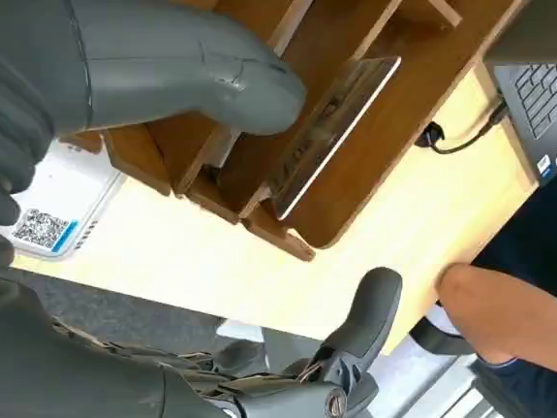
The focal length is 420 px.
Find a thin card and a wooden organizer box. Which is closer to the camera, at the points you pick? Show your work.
Thin card: pixel (330, 131), depth ≈ 12.7 cm
Wooden organizer box: pixel (373, 137), depth ≈ 16.2 cm
Depths: 12.7 < 16.2
Closer: thin card
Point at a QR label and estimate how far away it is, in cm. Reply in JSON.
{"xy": [41, 229], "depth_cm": 21.4}
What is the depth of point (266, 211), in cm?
17.7
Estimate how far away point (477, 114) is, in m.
0.383
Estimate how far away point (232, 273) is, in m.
0.338
